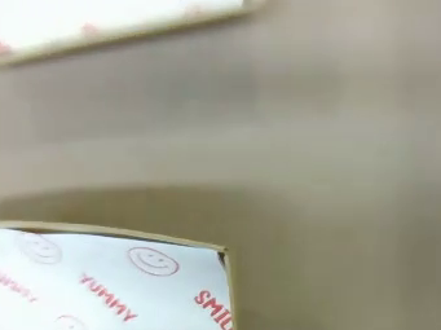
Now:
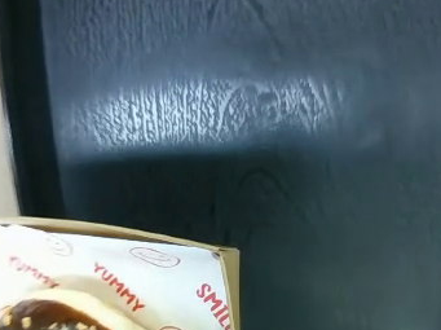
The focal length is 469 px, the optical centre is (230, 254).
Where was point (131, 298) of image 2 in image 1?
moved
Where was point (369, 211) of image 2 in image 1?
out of view
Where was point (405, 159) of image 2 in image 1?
out of view
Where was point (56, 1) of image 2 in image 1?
out of view
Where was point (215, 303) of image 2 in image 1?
moved
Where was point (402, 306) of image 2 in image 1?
out of view
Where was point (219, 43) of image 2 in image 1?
out of view
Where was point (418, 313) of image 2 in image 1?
out of view
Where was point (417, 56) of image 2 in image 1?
out of view
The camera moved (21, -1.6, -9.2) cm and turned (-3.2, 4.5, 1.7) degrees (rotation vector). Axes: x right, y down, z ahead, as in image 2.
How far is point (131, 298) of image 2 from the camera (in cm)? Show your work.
In image 1: it moved, so can't triangulate
Depth ≈ 15.1 cm
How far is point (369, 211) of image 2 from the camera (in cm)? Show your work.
In image 1: out of view, so can't triangulate
Depth ≈ 26.4 cm
